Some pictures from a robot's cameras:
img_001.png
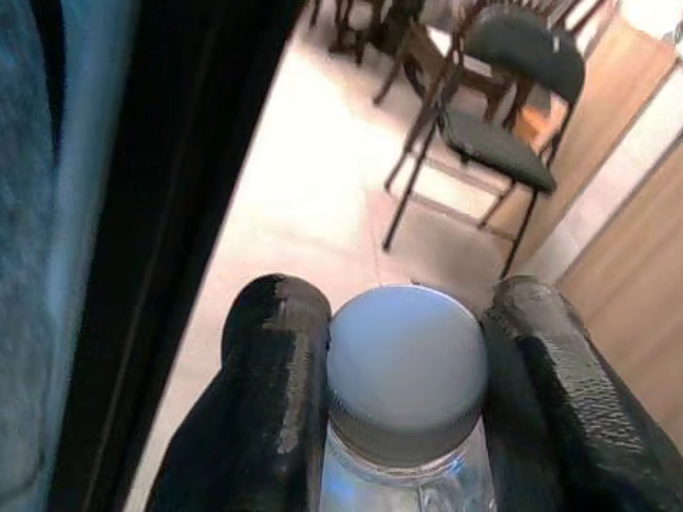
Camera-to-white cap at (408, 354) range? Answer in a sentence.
The distance between the lens and the white cap at (408, 354) is 89 mm.
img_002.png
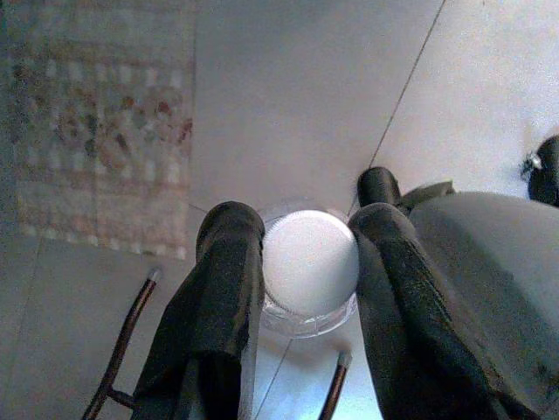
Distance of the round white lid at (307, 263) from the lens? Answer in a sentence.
From the viewpoint of this photo, the round white lid at (307, 263) is 92 mm away.
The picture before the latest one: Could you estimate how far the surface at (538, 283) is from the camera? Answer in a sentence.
The distance from the camera to the surface at (538, 283) comes out to 91 mm.
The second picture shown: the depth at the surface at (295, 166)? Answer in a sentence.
The z-distance from the camera to the surface at (295, 166) is 616 mm.
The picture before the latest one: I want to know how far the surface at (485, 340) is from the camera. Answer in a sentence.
The surface at (485, 340) sits 90 mm from the camera.
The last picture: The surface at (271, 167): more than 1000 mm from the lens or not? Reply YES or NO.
NO
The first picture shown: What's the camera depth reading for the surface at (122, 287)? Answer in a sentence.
From the lens, the surface at (122, 287) is about 344 mm away.
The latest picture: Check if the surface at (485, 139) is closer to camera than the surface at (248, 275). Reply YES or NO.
NO
